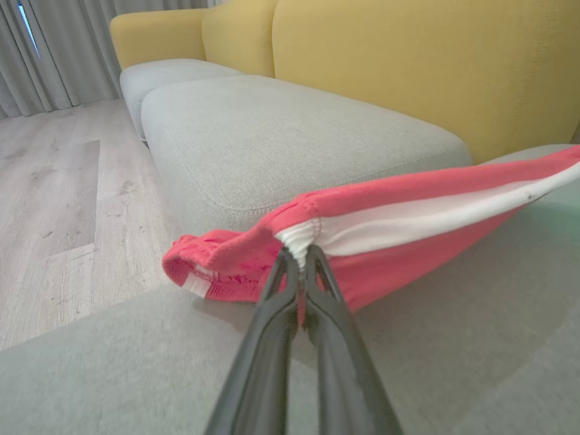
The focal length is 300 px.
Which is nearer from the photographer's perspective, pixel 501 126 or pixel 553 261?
pixel 553 261

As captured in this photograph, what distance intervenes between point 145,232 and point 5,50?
268.2cm

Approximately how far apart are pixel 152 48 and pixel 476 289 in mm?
2548

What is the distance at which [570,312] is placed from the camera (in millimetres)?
176

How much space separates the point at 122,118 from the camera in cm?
222.0

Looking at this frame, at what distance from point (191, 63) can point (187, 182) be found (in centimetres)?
165.2

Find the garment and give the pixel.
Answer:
(395, 217)

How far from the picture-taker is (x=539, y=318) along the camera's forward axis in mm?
174

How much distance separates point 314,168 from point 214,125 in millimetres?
298

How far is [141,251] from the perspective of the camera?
0.880 metres

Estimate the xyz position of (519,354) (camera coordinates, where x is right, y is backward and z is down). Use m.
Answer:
(0.130, -0.156, 0.078)

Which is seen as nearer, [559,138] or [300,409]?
[300,409]

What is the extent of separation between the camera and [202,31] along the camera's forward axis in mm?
2175

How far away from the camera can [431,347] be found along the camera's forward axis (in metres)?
0.166

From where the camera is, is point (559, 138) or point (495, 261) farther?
point (559, 138)

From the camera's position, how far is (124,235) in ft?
3.116

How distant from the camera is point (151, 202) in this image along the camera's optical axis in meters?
1.115

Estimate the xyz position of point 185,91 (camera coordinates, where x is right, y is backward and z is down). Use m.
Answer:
(-0.349, -1.011, -0.421)
